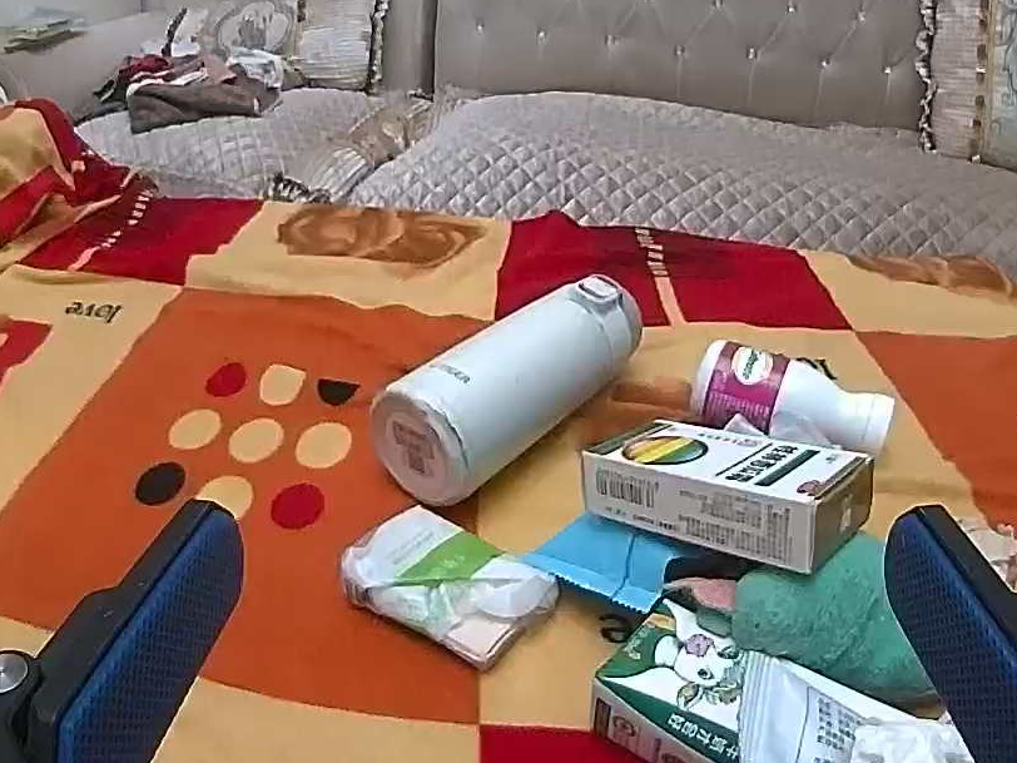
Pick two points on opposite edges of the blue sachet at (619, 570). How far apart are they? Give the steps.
Real size ≈ 3.2 cm
Endpoints: (608, 605), (634, 528)
Apparent size = √((634 − 608)² + (605 − 528)²) = 81 px
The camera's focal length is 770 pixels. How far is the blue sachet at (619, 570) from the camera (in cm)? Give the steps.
Depth = focal length × real size ÷ apparent size = 770 × 3.2 ÷ 81 = 30.4 cm
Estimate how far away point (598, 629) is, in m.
0.30
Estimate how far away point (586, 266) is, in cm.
61.1
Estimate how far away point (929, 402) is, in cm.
44.9
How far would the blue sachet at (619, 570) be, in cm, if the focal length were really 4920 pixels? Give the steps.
Depth = focal length × real size ÷ apparent size = 4920 × 3.2 ÷ 81 = 194.4 cm
